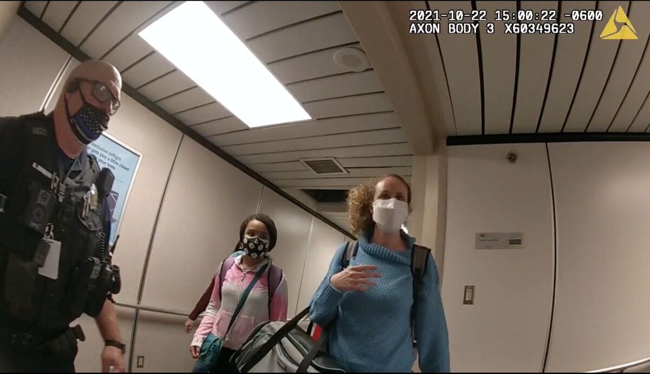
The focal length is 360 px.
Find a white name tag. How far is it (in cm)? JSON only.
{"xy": [51, 260], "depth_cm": 84.8}
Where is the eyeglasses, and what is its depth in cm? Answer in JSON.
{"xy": [103, 95], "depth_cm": 91.3}
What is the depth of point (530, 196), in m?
1.276
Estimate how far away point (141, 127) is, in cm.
97.2
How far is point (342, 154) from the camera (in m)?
1.285
